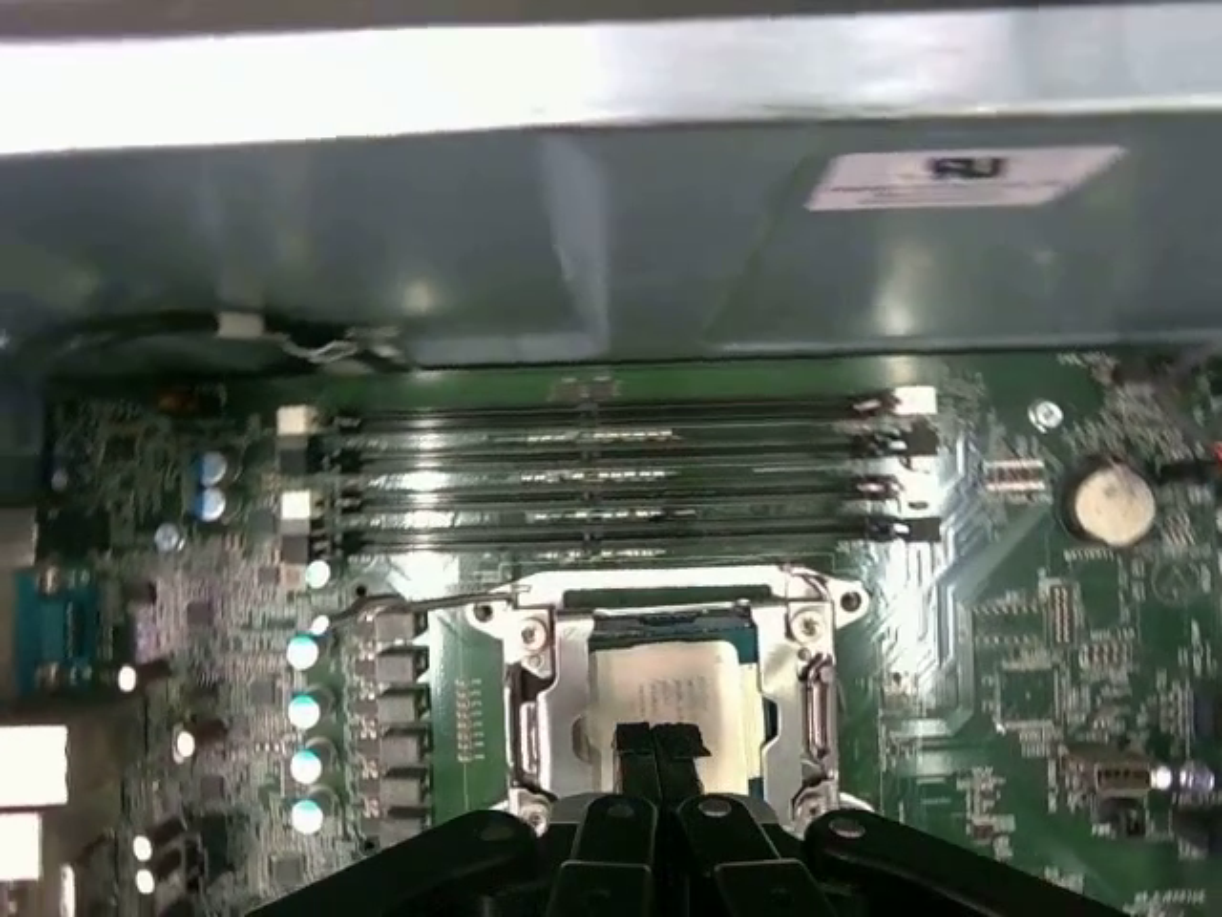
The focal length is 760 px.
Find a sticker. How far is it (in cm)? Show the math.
Location: (1033, 176)
Endpoints: (819, 182), (1090, 175)
Size in the image = √((1090 − 819)² + (182 − 175)²) = 271 px
Physical size ≈ 3.1 cm
Distance = focal length × physical size / size in the image = 760 × 3.1 / 271 = 8.7 cm
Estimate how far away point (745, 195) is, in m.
0.091
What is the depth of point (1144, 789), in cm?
18.0
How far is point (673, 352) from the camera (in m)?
0.192
